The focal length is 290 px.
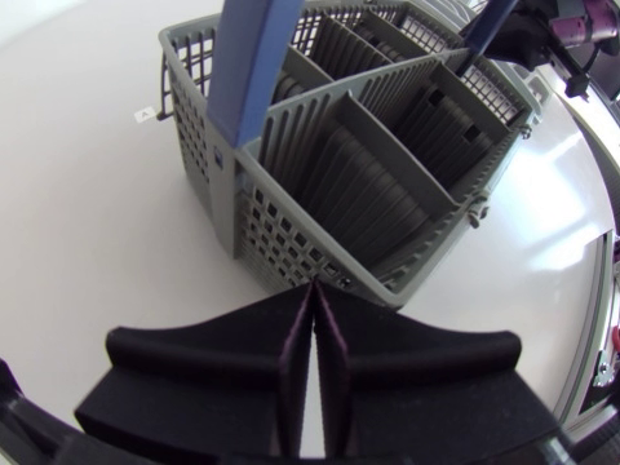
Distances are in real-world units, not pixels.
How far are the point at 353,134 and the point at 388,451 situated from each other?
0.14 metres

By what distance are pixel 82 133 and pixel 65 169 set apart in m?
0.04

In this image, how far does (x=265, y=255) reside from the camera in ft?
0.47

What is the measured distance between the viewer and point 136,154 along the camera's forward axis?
0.20 m

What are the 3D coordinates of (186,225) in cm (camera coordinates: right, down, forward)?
(-8.5, -0.4, 19.0)

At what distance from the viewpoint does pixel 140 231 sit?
0.18m

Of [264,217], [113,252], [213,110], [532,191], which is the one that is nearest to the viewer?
[213,110]

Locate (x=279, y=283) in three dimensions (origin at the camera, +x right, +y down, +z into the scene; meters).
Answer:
(-0.016, 0.027, 0.154)

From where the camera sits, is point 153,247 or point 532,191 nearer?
point 153,247

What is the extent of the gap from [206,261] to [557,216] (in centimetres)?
45.1

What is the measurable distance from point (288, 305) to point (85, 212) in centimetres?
18.8

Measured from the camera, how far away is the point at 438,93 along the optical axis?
189 mm

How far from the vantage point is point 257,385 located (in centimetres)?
3.9

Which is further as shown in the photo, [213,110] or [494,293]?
[494,293]

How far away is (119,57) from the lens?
9.20 inches

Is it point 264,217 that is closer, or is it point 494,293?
point 264,217

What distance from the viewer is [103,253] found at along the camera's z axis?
6.51 inches

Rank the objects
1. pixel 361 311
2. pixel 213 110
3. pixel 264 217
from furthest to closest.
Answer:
1. pixel 264 217
2. pixel 213 110
3. pixel 361 311

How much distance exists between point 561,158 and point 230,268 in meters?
0.60

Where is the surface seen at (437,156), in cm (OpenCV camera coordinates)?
(10.1, -5.9, 21.2)

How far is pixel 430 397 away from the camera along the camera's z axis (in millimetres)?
38

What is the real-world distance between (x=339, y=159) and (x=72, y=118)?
0.829 feet

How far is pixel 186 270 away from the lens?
0.18 metres
